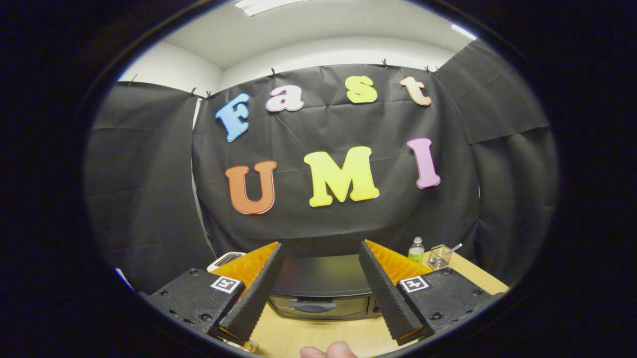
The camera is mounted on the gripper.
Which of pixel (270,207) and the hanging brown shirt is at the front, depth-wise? hanging brown shirt not found
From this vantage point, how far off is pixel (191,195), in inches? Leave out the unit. 28.5
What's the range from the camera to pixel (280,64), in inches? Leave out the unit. 34.7
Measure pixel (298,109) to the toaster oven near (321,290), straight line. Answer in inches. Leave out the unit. 37.3
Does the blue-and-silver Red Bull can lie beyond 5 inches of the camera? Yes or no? can't see any blue-and-silver Red Bull can
